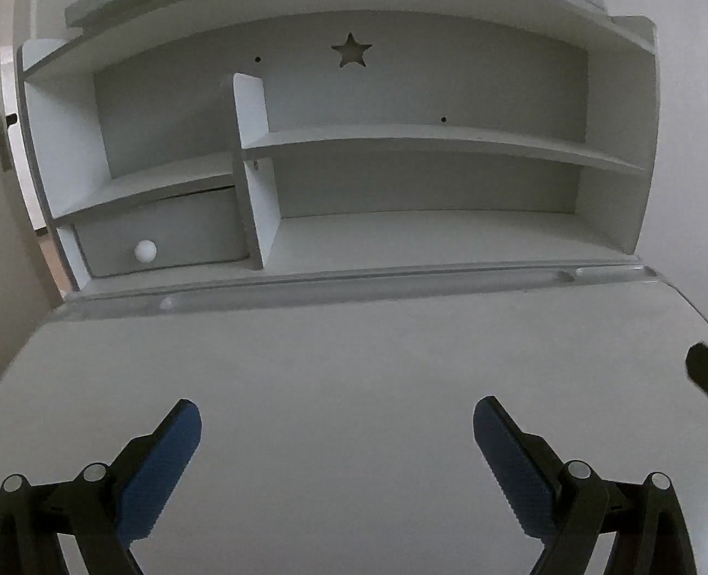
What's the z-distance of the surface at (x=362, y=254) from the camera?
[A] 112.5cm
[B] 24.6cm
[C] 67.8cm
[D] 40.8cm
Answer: D
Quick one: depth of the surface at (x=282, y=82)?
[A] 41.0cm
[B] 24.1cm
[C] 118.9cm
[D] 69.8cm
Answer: A
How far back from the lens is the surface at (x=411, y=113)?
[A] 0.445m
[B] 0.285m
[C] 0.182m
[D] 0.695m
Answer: A
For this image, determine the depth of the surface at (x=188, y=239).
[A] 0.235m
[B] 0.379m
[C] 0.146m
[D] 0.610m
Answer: B
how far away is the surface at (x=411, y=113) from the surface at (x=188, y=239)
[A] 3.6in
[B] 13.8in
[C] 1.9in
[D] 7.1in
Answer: B
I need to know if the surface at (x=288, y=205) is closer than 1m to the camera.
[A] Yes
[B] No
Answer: A
